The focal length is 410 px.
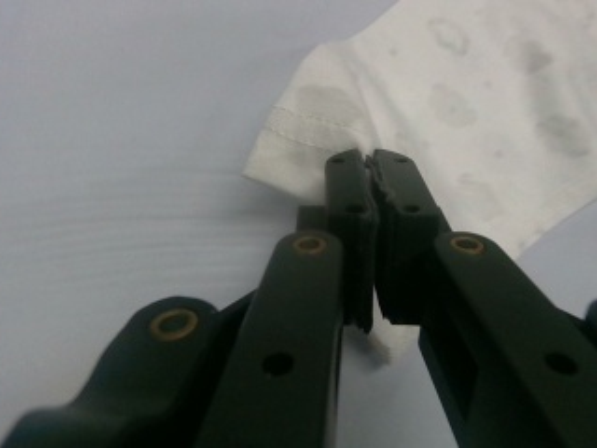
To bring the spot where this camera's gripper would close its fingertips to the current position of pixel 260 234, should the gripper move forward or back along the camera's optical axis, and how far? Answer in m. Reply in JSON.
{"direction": "forward", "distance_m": 0.019}

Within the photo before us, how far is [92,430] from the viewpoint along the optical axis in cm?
4.6

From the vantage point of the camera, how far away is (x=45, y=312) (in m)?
0.114

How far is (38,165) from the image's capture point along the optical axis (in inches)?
4.88

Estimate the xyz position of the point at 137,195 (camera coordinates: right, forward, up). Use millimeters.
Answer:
(-47, 125, 9)

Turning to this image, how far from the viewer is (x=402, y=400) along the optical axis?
11.7 cm

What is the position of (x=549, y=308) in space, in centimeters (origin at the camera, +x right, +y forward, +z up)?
(4.0, 6.1, -1.4)

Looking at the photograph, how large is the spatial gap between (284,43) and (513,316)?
12.1 cm

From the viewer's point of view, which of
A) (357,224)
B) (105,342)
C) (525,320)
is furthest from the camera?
(105,342)

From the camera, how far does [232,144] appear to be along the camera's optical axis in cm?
13.2

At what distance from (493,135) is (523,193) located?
0.024 metres

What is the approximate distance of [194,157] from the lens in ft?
0.426

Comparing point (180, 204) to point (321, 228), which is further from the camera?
point (180, 204)

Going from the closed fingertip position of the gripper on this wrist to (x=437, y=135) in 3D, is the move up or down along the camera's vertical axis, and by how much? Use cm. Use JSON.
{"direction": "up", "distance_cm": 2.7}

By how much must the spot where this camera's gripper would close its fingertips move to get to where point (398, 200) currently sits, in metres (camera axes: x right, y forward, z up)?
(0.007, -0.019, 0.001)

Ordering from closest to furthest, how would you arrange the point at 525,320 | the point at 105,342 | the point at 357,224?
the point at 525,320
the point at 357,224
the point at 105,342

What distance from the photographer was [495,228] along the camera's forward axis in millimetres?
134

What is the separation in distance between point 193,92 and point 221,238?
0.163 feet

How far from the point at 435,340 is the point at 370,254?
0.022 meters

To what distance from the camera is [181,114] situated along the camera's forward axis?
13.3 centimetres

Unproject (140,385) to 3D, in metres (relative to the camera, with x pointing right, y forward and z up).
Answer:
(-0.020, 0.055, -0.021)

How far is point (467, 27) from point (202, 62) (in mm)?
104

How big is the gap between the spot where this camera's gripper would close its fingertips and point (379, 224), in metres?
0.017

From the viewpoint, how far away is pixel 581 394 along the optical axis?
0.152ft

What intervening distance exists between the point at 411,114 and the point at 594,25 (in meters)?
0.103

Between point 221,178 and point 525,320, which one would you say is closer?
point 525,320

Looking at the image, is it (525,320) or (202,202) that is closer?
(525,320)
